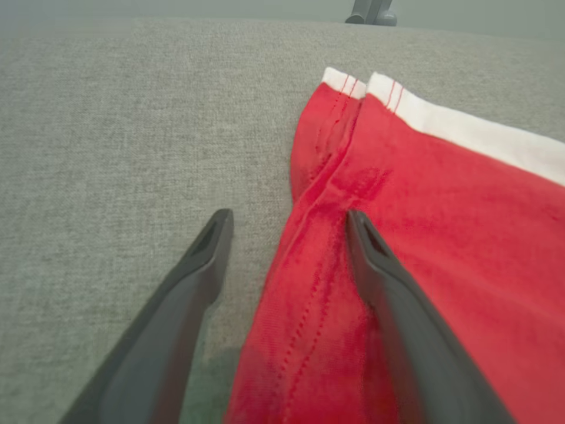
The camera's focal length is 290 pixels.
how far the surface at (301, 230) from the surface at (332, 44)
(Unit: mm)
Looks like 127 mm.
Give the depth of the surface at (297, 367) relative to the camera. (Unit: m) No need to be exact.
It's roughly 0.08 m from the lens.
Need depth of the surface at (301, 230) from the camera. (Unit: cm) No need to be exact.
It's 10 cm away.
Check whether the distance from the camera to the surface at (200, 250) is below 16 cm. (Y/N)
Y
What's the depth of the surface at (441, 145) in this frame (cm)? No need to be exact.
About 13 cm.
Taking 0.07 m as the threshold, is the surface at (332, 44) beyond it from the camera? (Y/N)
Y
